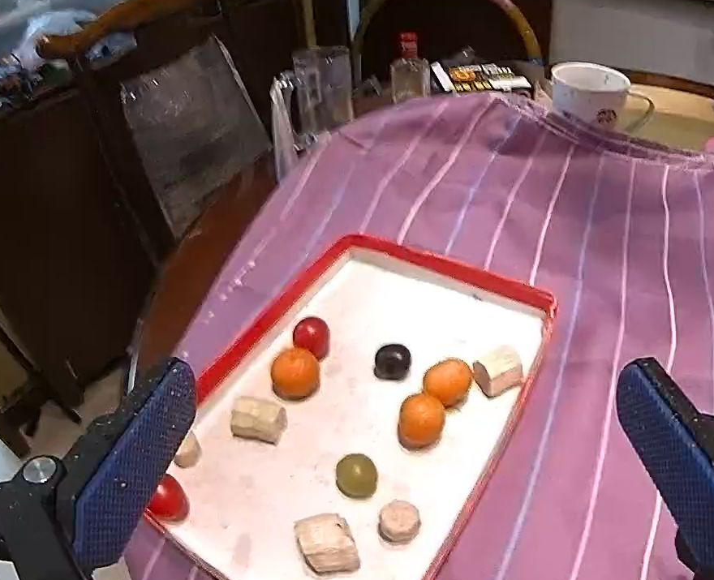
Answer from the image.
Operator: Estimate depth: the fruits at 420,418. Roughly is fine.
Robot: 31cm.
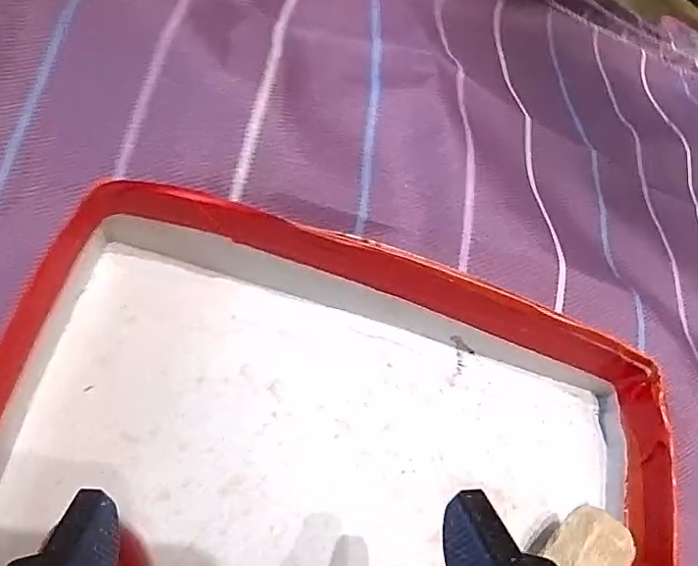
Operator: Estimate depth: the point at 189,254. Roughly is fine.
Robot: 19cm.
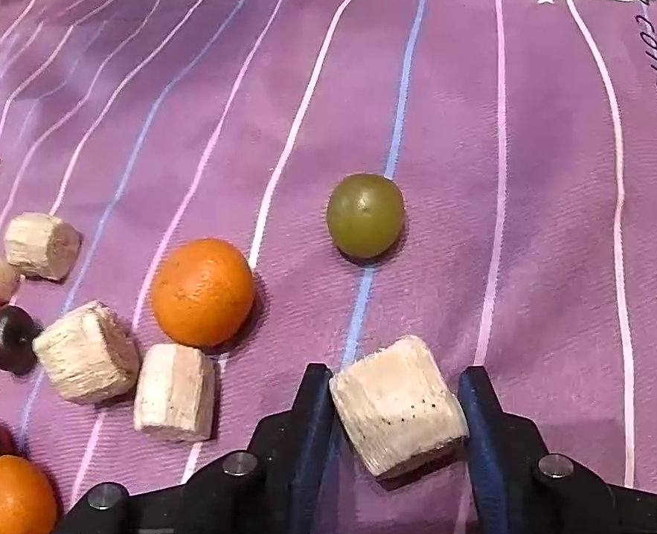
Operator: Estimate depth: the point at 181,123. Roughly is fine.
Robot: 21cm.
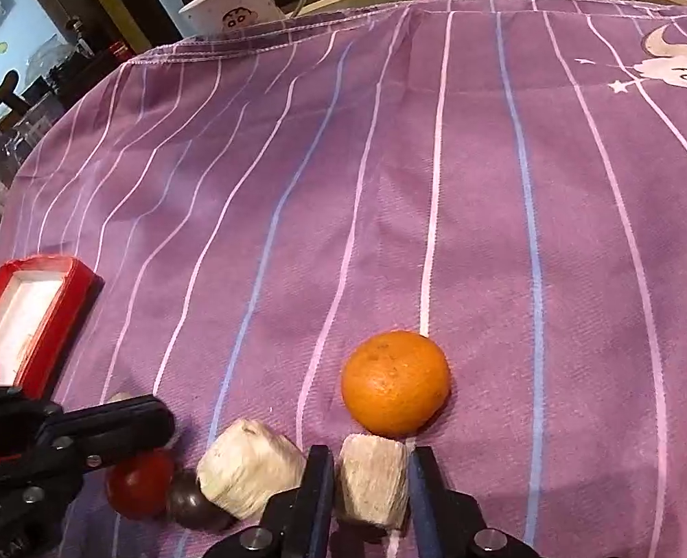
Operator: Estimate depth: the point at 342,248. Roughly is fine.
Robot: 19cm.
